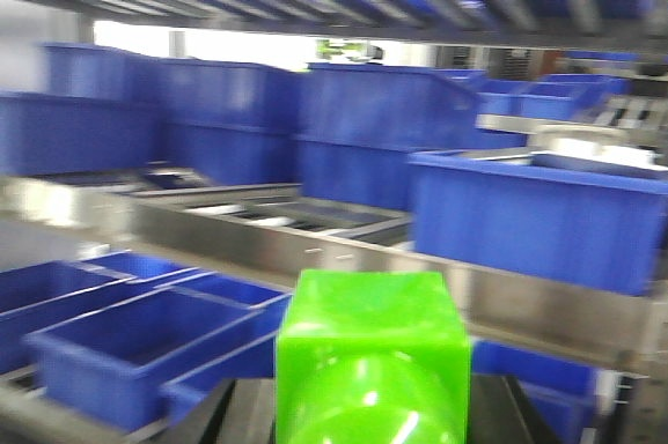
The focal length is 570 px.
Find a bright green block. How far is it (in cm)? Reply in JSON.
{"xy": [374, 404], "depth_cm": 8.6}
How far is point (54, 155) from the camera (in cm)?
135.3
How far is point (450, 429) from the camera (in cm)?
8.9
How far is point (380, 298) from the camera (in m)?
0.111
